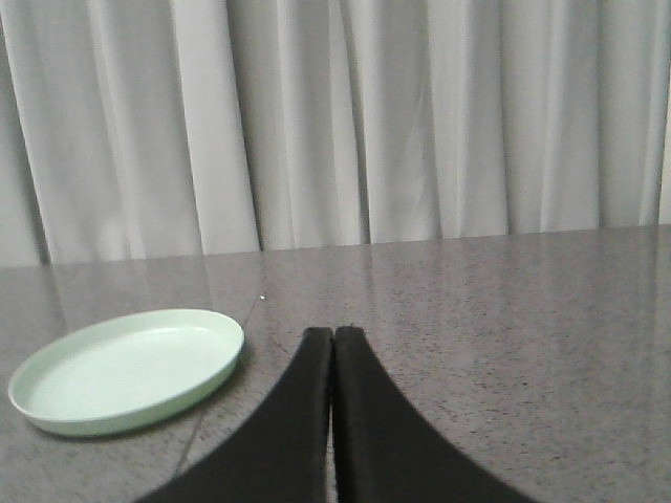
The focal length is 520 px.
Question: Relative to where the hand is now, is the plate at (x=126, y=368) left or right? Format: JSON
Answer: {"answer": "left"}

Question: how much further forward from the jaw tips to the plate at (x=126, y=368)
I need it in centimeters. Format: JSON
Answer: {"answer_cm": 29.4}

